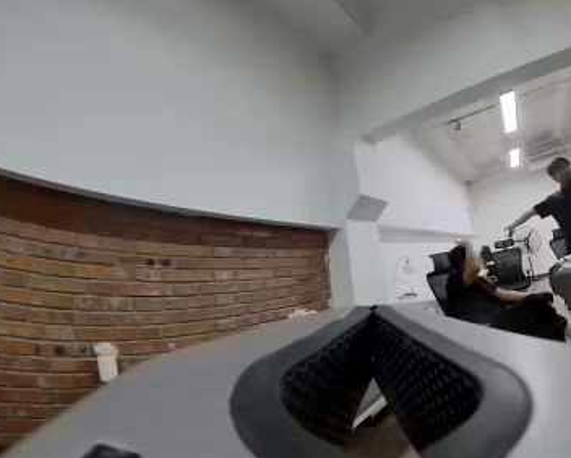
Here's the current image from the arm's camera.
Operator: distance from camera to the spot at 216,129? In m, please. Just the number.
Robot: 1.28
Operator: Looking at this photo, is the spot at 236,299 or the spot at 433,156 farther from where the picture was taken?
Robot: spot at 433,156
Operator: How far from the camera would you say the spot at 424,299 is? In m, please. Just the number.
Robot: 1.96
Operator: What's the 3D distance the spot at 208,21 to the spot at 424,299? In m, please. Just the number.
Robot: 2.72
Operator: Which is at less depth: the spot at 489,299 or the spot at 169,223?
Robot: spot at 169,223
